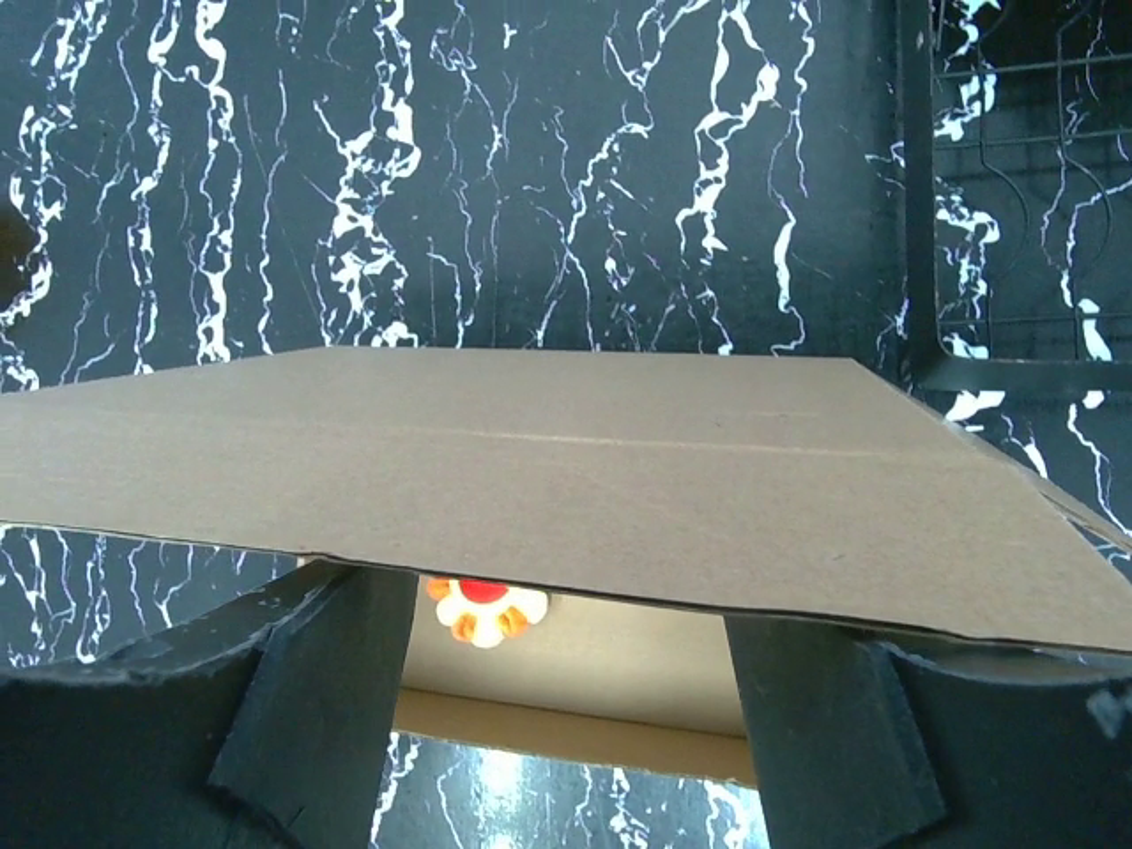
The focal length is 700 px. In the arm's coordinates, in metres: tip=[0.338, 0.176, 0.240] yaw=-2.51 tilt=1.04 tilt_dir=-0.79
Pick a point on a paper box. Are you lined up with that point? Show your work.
Paper box: pixel (665, 490)
Where the gripper would land if lowered straight down: (564, 522)
Error right in the picture ~ 0.026 m
Error up in the picture ~ 0.005 m
Picture right, in the arm's axes = (cos(yaw), sin(yaw)) = (cos(-2.51), sin(-2.51)) = (-0.807, -0.590)
Picture up, in the arm's axes = (-sin(yaw), cos(yaw)) = (0.590, -0.807)
Move = error right * picture right + error up * picture up = 0.026 * (-0.807, -0.590) + 0.005 * (0.590, -0.807) = (-0.018, -0.019) m
New position = tip + move = (0.338, 0.176) + (-0.018, -0.019) = (0.320, 0.157) m
Length of the move = sqrt((-0.018)**2 + (-0.019)**2) = 0.026 m
Lined up (within 0.02 m)? 0.026 >= 0.02, so no
